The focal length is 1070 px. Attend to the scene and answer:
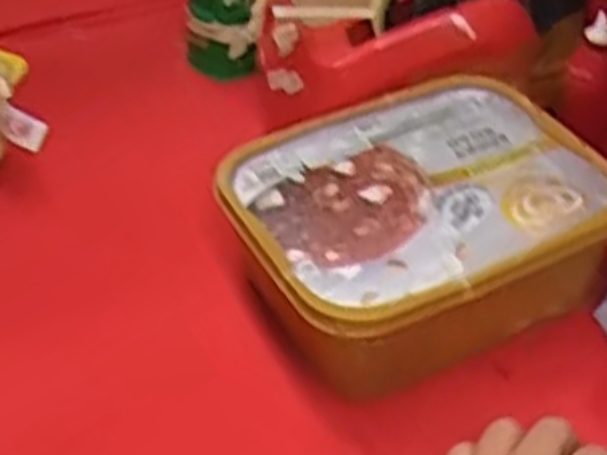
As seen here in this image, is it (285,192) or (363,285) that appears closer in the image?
(363,285)

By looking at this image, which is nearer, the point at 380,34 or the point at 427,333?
the point at 427,333

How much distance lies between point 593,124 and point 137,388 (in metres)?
0.316

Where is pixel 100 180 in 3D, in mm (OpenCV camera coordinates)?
(-124, -29, 655)

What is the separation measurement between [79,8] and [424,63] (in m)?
0.311

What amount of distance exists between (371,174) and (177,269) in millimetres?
123

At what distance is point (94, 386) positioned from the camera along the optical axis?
58.1 cm

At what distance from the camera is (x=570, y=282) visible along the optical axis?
23.09 inches

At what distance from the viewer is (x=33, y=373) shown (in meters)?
0.587

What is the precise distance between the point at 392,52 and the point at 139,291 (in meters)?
0.242

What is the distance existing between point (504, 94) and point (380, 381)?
0.651 ft

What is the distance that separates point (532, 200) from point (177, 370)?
214 mm

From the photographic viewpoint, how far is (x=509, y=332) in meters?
0.582

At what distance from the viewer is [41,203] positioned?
0.660 m

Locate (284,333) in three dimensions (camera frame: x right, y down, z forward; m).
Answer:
(-0.011, 0.059, 0.593)

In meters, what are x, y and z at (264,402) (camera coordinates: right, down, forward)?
(-0.021, 0.095, 0.577)

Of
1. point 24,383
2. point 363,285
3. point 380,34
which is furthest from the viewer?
point 380,34

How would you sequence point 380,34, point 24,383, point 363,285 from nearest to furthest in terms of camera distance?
point 363,285, point 24,383, point 380,34

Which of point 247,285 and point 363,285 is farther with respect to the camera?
point 247,285

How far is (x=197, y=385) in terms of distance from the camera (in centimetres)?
58.4

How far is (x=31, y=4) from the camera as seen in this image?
0.847m

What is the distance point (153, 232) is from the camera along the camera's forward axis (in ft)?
2.051

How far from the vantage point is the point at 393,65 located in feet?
2.368
